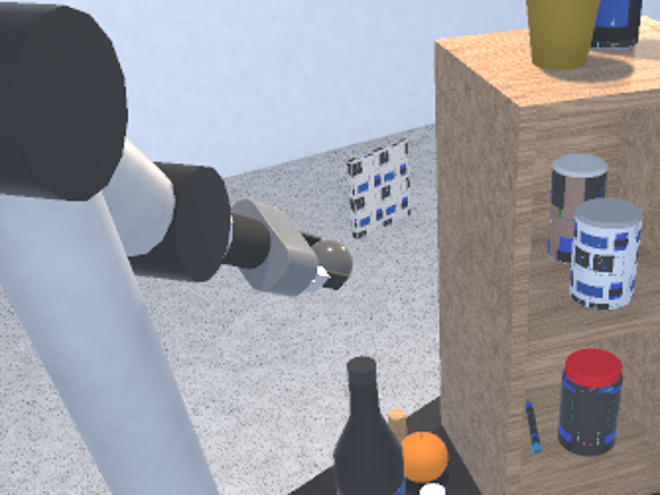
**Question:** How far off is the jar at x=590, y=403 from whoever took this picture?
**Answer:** 115.0 centimeters

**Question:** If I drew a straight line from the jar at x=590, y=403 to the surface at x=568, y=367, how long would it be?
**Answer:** 5.4 centimeters

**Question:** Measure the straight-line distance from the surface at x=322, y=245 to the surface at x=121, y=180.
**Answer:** 44.6 centimeters

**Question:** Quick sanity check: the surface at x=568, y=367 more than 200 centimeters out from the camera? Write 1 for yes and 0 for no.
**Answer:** 0

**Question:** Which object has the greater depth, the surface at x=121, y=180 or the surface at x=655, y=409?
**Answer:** The surface at x=655, y=409

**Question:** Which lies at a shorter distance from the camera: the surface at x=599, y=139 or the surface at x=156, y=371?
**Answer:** The surface at x=156, y=371

